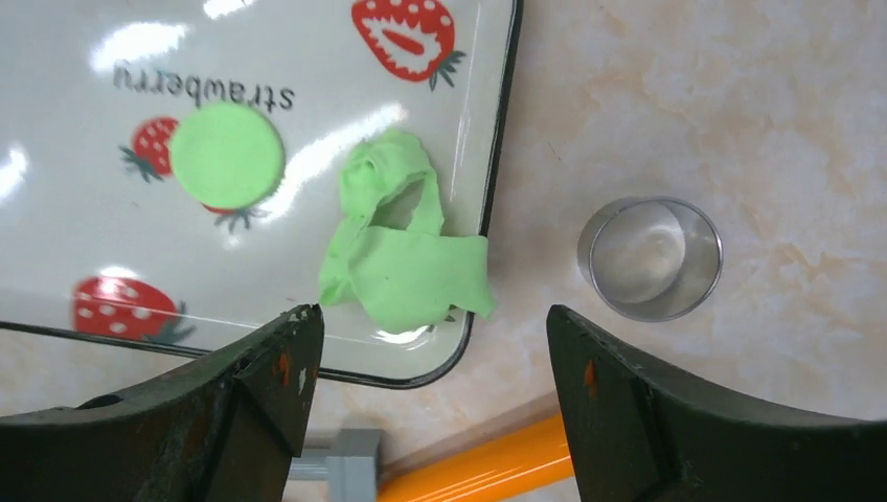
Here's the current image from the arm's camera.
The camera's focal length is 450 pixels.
**Question:** For the round green dumpling wrapper to come early in a sideways sweep across the picture, which side should the sweep start on, right or left?
**Answer:** Left.

**Question:** Suppose the image were accidentally flipped left-to-right. On which side of centre would the round green dumpling wrapper then be, left or right?
**Answer:** Right.

